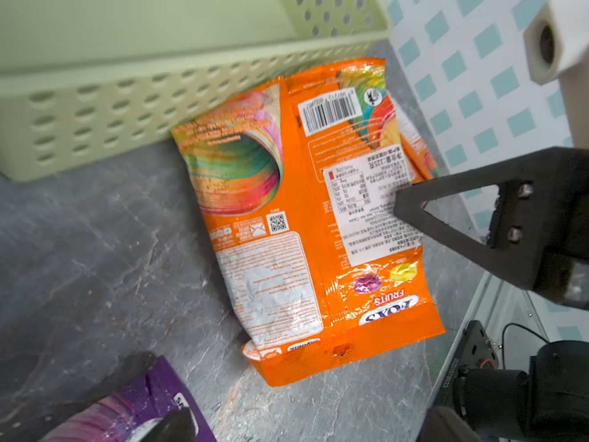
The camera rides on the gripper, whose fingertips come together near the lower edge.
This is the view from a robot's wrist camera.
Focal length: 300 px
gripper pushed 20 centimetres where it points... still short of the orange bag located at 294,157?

No

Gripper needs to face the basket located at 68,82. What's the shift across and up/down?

Left by 8 centimetres, then up by 9 centimetres

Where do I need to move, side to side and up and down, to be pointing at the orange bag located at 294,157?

Left by 0 centimetres, then up by 6 centimetres

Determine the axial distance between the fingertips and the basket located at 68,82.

6 centimetres

